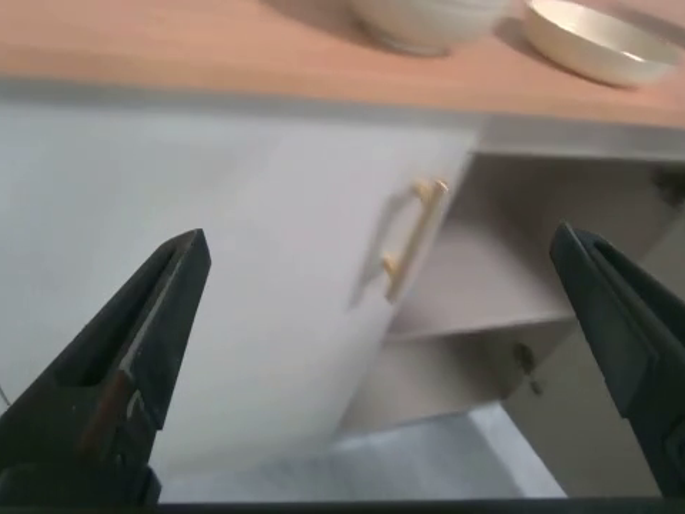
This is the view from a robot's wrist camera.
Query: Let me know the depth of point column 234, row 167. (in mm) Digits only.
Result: 334
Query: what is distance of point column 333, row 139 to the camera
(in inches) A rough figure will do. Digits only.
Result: 13
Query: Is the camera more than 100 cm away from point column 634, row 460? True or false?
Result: false
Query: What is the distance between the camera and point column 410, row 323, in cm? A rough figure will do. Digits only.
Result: 64
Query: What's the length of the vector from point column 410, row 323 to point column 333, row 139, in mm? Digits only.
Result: 364
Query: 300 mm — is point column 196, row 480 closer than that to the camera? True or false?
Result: false
